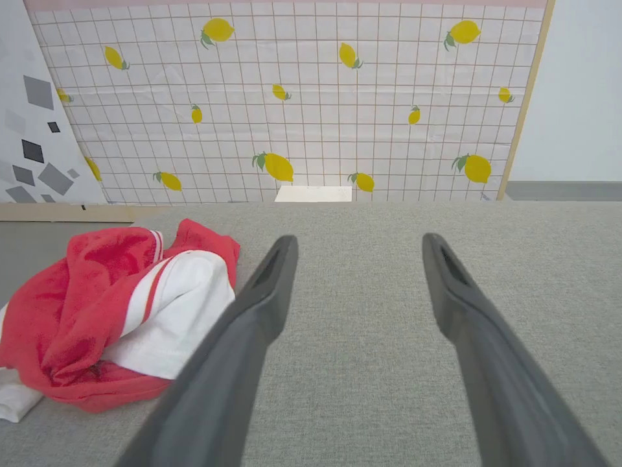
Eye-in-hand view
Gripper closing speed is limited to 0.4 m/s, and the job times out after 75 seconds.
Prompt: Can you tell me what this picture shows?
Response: Two dark gripper fingers reach over a grey surface with a crumpled red and white cloth on it, in front of a white grid backdrop decorated with lemons.

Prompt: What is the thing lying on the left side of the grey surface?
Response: A crumpled red and white cloth item

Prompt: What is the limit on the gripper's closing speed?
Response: 0.4 m/s

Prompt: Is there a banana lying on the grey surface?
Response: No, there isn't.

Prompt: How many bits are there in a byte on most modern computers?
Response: Eight bits

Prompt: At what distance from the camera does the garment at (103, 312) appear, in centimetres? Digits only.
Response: 20.9

